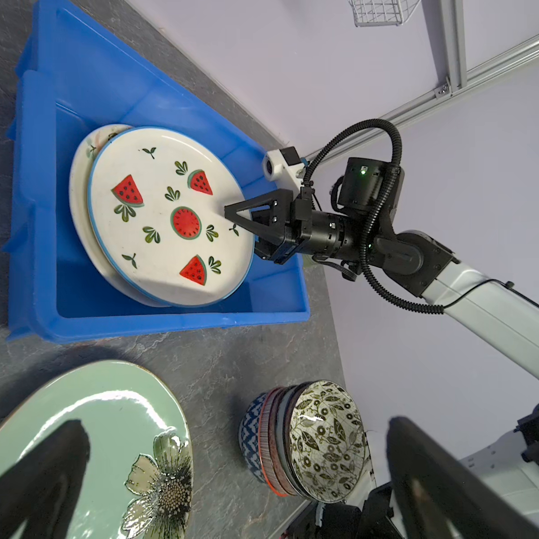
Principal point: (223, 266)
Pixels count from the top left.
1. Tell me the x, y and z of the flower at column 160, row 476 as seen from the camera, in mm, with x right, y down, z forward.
(-69, 196, 301)
